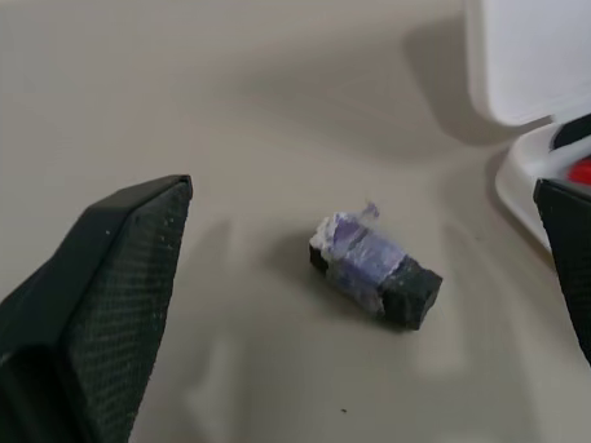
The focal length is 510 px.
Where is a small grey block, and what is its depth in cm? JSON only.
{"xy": [374, 270], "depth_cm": 13.2}
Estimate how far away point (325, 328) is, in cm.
13.1
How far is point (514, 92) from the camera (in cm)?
18.0
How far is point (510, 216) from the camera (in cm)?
16.4
